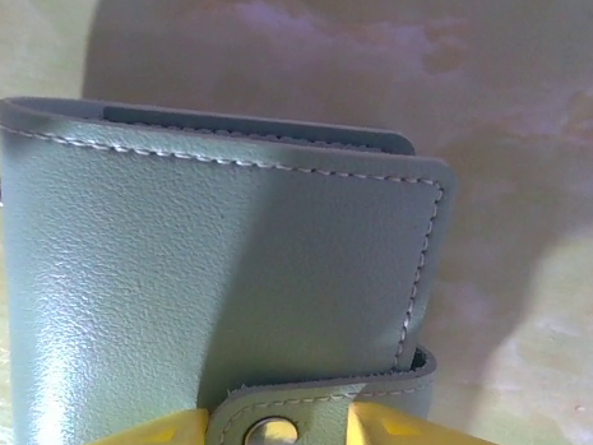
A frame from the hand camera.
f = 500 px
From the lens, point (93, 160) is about 2.8 inches away.
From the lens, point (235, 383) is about 3.4 inches away.
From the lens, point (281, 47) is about 3.6 inches away.
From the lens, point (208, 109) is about 3.7 inches away.
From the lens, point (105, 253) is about 3.0 inches away.
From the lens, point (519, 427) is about 4.5 inches away.
